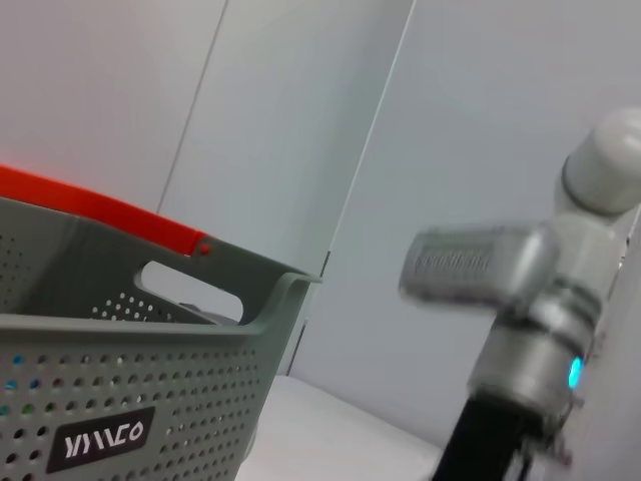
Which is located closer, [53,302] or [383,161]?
[53,302]

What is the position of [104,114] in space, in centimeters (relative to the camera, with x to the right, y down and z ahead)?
(-18.9, -11.7, 55.5)

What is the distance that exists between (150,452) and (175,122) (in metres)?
0.401

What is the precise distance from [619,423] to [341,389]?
38.3 cm

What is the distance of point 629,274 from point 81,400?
2.468ft

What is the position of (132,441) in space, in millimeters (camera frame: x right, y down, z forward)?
(-88, 95, 298)

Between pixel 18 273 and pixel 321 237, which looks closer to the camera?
pixel 18 273

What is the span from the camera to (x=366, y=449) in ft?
2.436

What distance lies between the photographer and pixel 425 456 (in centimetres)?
79.7

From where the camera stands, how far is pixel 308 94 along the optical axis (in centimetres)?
83.2

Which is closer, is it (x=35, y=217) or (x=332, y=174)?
(x=35, y=217)

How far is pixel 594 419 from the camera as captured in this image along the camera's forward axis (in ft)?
2.638

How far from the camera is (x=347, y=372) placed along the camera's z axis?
3.104 feet

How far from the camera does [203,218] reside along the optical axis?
0.711m

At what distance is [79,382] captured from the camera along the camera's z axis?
25.7 cm

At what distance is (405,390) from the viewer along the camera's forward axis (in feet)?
2.974

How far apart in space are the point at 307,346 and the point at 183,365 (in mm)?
673

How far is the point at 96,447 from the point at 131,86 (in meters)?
0.387

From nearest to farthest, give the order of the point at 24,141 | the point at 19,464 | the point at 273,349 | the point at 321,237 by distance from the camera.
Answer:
1. the point at 19,464
2. the point at 273,349
3. the point at 24,141
4. the point at 321,237

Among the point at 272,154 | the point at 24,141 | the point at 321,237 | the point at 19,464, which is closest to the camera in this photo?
the point at 19,464

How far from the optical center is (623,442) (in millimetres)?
790

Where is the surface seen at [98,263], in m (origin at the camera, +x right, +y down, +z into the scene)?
(-0.187, 0.016, 0.532)

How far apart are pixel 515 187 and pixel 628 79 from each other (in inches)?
8.03
